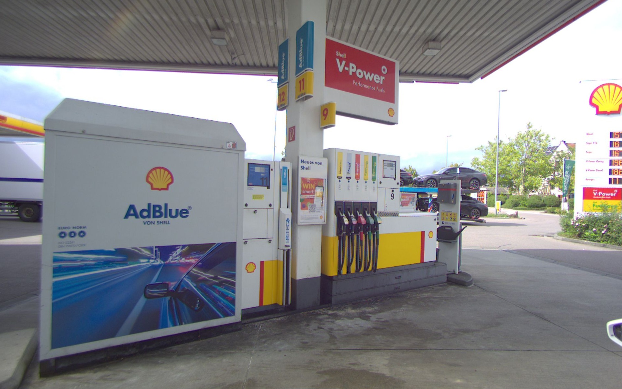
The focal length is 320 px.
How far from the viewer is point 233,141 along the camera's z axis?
3.53 m

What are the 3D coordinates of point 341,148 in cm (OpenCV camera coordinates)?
(40, -65, 449)

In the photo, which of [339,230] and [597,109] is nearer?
[339,230]

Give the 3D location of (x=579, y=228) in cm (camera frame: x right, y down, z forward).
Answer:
(1117, 128, 1339)

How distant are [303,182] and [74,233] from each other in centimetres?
245

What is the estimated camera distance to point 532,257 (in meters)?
9.08

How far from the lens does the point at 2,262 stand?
6998mm

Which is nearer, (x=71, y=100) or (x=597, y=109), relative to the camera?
(x=71, y=100)

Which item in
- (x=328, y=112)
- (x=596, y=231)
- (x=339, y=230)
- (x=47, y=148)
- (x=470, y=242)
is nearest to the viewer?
(x=47, y=148)

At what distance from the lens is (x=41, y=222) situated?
265cm

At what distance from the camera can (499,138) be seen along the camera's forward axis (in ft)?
234

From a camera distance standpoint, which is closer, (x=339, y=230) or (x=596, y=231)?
(x=339, y=230)

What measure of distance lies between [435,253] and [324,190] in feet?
10.3

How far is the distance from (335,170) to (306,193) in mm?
540

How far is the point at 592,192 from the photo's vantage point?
14.8m

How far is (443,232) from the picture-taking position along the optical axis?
20.1 ft

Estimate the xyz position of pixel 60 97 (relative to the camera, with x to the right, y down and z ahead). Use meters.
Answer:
(-2.18, -0.83, 2.75)

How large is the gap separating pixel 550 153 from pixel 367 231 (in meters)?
72.9

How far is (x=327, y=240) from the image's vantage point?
4.42m

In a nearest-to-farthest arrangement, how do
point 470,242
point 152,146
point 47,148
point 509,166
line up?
point 47,148, point 152,146, point 470,242, point 509,166

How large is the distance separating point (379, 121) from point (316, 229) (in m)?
2.13

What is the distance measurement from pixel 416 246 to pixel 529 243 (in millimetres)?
8868

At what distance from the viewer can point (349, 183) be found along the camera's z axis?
4621mm
